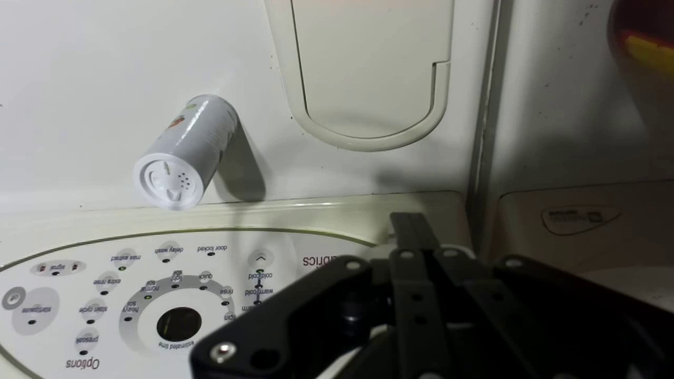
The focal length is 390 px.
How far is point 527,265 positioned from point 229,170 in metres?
0.26

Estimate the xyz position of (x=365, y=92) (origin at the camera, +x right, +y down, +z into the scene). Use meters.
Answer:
(0.019, -0.074, 0.287)

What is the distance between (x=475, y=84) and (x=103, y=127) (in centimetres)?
29.0

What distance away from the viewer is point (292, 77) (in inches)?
11.09

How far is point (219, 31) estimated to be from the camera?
267 millimetres

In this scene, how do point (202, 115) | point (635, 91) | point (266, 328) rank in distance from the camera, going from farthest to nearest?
1. point (635, 91)
2. point (202, 115)
3. point (266, 328)

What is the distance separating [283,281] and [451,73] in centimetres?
19.9

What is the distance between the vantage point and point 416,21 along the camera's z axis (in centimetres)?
25.8

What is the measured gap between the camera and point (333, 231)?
318mm

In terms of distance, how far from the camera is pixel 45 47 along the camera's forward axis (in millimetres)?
275

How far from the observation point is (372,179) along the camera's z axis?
0.33m

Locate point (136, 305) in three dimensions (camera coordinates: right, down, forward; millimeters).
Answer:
(-158, 88, 300)

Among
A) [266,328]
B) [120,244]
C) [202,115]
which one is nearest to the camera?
[266,328]

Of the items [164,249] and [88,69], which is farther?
[164,249]

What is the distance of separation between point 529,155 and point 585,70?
0.07 metres

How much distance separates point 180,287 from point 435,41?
0.868 feet

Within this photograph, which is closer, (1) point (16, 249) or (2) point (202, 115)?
(2) point (202, 115)

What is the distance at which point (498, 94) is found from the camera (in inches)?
11.36

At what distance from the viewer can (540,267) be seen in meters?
0.12

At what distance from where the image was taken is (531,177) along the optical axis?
12.93 inches

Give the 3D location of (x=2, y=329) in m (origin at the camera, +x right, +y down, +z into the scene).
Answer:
(-0.257, 0.105, 0.296)

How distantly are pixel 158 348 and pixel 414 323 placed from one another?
0.852 ft

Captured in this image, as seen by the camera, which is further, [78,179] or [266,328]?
[78,179]
